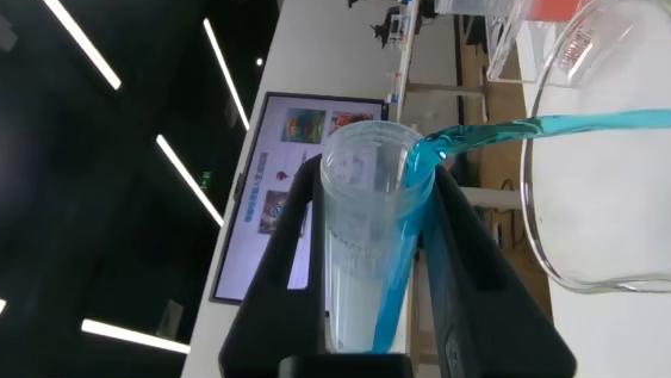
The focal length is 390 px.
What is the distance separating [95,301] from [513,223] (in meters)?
3.454

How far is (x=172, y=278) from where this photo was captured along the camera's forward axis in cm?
401.7

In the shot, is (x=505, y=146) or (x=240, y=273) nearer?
(x=505, y=146)

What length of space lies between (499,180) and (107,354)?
367.2cm

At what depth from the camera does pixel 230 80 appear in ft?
14.930

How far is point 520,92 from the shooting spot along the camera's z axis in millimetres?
2367

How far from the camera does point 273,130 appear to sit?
3.391m

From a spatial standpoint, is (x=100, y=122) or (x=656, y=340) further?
(x=100, y=122)

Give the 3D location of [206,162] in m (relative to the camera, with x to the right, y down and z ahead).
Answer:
(-1.468, -0.301, 4.393)

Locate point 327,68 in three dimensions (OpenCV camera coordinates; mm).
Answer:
(-84, -1226, 3907)

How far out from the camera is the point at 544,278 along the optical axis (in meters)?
1.849

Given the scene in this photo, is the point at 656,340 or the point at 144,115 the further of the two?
the point at 144,115

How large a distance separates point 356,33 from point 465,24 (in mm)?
1348

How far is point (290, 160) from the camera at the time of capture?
324.5cm

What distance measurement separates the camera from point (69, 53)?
3.090 metres

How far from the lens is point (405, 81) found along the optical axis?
2.713 m

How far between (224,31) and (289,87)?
1.348 m
